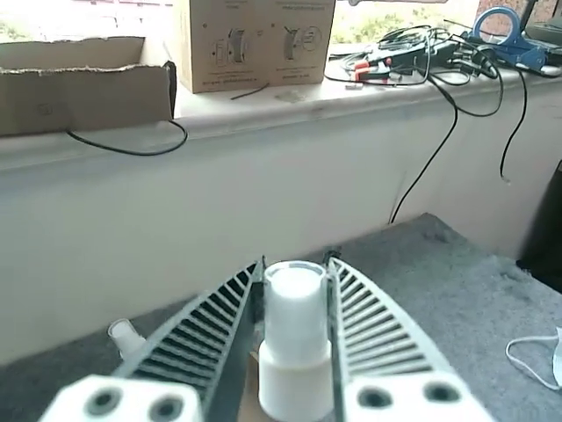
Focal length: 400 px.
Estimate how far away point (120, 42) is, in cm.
42.1
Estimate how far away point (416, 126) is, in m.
0.659
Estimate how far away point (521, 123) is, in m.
0.855
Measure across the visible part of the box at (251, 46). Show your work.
True size: about 19.6 cm
Opposite edges: (176, 46), (327, 46)
Apparent size = 327 - 176 = 151 px
